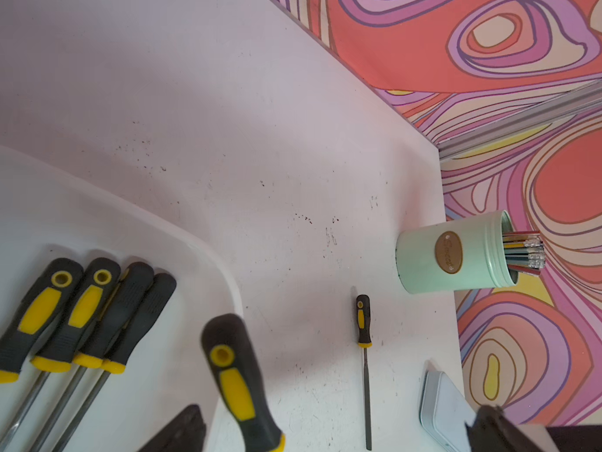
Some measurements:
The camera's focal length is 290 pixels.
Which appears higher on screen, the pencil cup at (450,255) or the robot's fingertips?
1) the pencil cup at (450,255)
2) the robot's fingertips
1) the pencil cup at (450,255)
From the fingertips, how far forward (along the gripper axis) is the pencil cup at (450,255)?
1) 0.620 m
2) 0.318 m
2) 0.318 m
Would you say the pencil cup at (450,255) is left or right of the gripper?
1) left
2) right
2) right
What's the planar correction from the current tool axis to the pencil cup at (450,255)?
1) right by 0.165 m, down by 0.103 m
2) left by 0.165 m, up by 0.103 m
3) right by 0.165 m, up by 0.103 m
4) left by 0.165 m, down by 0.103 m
1) right by 0.165 m, down by 0.103 m
